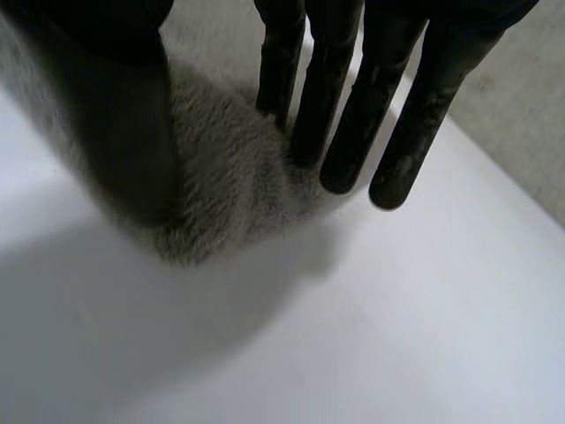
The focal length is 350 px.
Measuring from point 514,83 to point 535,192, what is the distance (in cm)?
17.9

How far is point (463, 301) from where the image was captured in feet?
1.126

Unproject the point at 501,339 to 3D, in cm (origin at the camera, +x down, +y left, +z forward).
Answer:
(12.9, -22.0, 34.1)

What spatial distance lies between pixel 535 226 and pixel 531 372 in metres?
0.250

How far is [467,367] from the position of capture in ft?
0.995

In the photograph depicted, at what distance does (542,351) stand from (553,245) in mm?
206

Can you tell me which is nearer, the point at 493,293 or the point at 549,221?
the point at 493,293

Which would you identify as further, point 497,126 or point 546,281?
point 497,126

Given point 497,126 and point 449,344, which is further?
point 497,126

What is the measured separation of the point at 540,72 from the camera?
52.1cm

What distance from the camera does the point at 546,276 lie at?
0.436m

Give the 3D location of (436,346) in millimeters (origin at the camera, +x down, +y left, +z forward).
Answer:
(119, -136, 300)

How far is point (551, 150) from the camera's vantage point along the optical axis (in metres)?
0.538

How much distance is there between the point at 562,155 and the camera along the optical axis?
0.532m

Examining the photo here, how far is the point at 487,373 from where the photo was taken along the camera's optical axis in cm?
30.9

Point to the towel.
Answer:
(230, 177)

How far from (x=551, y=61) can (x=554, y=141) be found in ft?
0.391

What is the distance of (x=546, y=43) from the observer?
1.665ft
